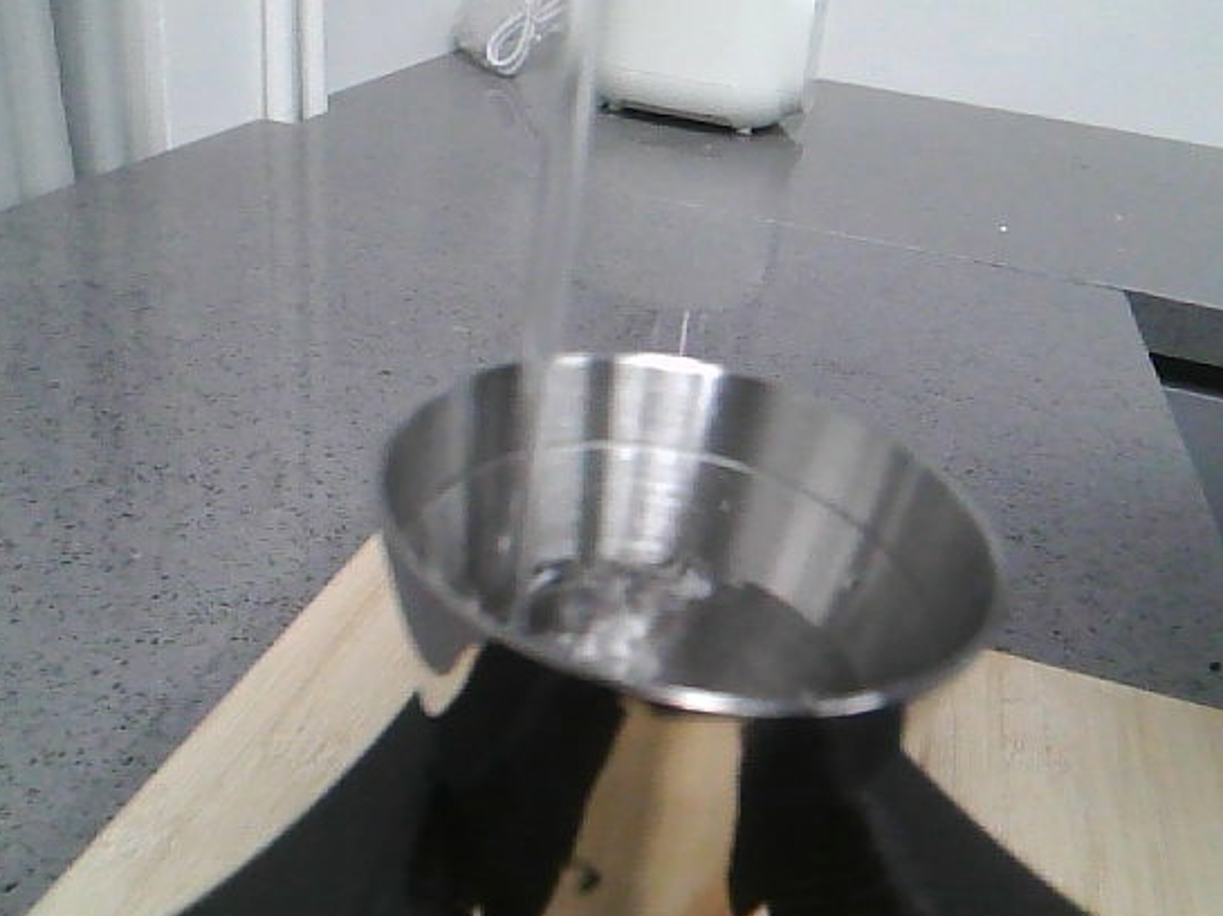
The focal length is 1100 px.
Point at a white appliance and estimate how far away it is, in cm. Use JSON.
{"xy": [714, 5], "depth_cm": 92.4}
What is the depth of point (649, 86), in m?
0.964
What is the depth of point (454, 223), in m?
0.688
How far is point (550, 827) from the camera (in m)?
0.075
